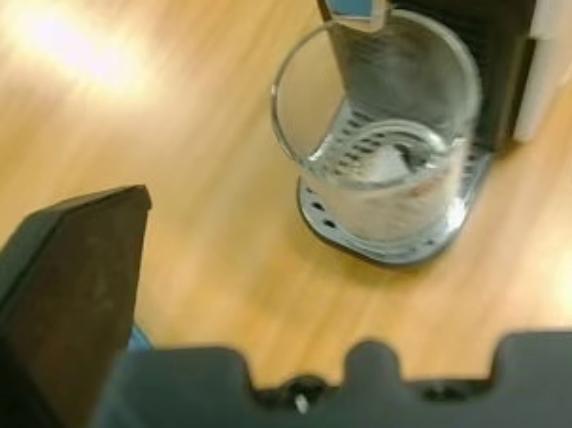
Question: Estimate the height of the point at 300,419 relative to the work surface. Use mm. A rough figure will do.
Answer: 222mm

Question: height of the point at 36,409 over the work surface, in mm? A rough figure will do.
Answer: 198mm

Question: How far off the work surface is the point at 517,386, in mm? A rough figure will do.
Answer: 219mm

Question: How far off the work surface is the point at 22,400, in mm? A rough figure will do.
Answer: 201mm

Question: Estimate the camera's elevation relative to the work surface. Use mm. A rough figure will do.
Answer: 275mm

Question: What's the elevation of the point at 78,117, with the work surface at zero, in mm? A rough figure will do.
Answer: 0mm

